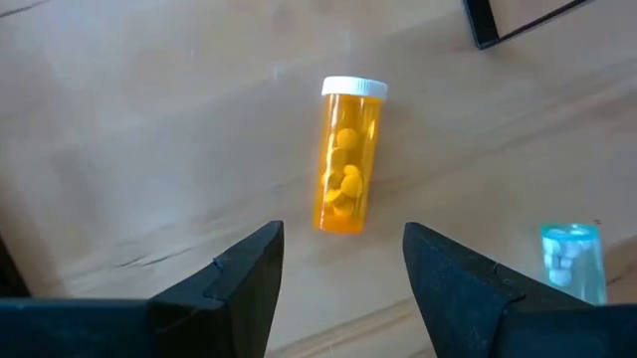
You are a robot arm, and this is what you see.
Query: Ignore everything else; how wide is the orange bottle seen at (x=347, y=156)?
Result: 24 mm
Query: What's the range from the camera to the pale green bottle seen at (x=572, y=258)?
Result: 156 mm
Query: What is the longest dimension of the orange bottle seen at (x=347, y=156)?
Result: 67 mm
